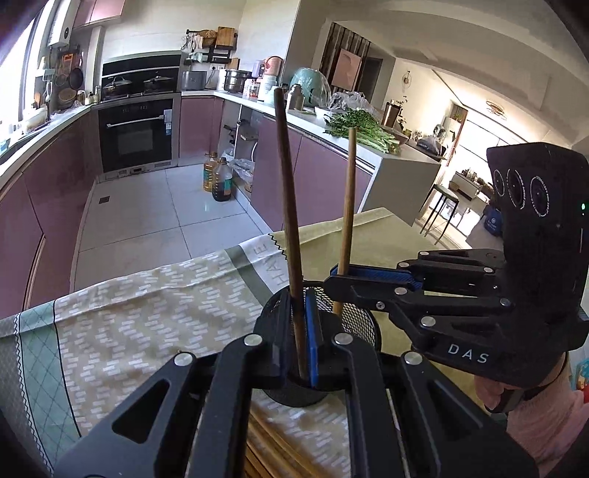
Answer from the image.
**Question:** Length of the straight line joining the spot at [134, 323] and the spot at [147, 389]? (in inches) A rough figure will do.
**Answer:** 8

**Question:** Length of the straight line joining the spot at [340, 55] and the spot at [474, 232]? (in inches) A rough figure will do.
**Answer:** 141

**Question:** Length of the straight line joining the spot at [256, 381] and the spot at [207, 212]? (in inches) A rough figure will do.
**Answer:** 65

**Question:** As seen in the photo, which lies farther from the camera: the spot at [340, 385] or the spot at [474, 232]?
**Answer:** spot at [474, 232]

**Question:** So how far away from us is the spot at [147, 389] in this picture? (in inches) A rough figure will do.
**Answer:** 2

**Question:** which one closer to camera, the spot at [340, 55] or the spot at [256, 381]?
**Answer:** spot at [256, 381]

